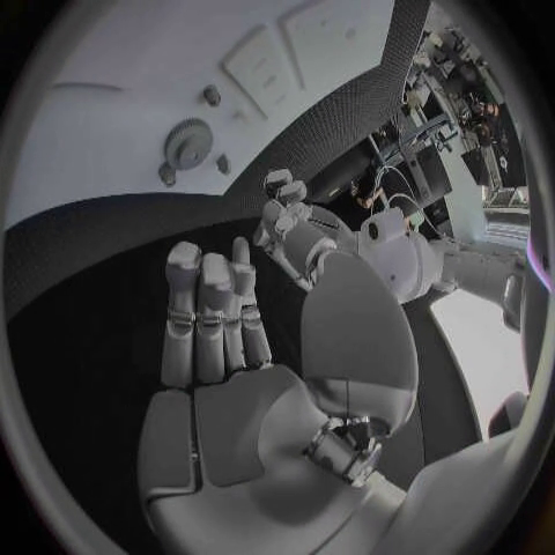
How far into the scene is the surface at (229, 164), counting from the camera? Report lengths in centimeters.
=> Approximately 20.8cm.
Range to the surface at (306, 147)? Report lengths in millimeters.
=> Roughly 340mm from the viewpoint.
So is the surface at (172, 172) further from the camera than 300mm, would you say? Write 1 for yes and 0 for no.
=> 0
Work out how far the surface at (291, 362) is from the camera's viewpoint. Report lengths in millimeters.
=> That's 1067mm.
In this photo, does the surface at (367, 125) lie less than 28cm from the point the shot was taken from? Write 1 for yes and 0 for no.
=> 0
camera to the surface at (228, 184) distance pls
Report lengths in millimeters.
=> Close to 295mm.
